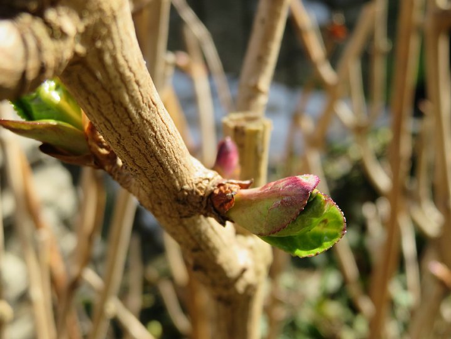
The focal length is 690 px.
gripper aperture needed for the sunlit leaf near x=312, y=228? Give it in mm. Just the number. 9
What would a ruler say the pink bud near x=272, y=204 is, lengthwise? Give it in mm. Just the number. 17
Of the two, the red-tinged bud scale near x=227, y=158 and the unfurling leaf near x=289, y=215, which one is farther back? red-tinged bud scale
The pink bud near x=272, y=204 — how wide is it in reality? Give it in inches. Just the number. 0.3
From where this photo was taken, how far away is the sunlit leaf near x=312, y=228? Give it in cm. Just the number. 12.9
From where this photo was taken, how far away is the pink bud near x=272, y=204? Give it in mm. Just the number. 123
